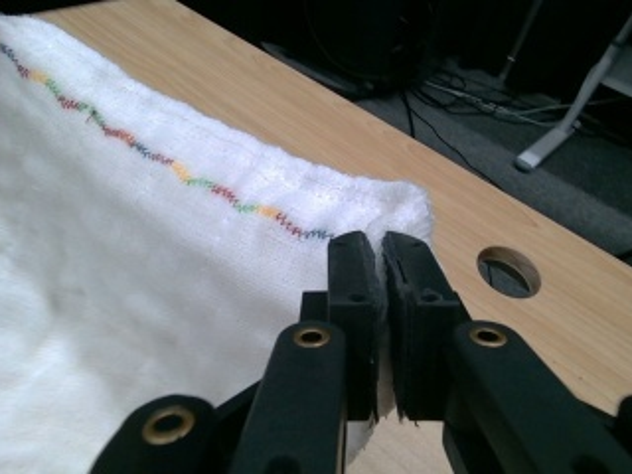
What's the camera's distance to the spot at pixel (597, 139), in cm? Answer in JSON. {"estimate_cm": 178.3}
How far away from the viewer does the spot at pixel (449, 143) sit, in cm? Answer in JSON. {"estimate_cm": 161.1}
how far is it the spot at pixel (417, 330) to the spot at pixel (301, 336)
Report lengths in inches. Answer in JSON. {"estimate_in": 0.8}
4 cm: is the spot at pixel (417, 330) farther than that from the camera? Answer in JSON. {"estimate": true}
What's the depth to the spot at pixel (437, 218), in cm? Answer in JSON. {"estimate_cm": 34.5}
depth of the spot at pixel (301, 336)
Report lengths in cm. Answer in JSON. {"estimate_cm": 7.0}
